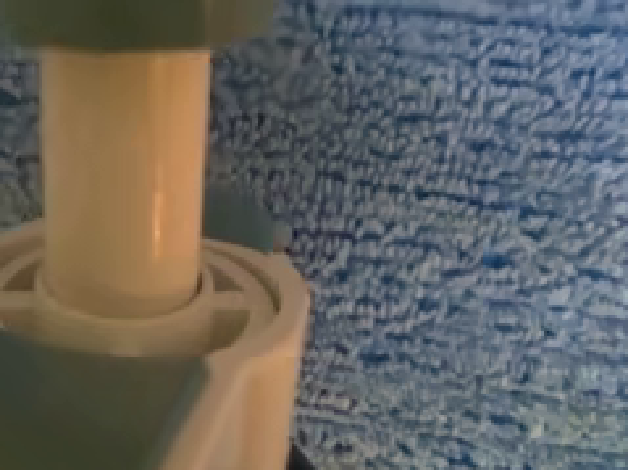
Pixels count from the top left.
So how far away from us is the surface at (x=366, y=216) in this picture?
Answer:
10.5 cm or so.
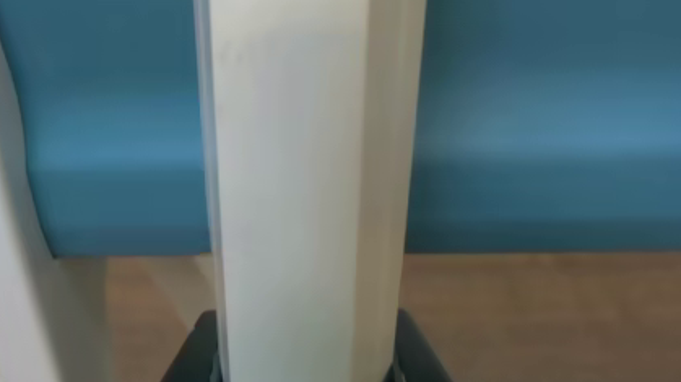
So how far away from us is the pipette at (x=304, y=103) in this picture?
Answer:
5.8 cm or so.
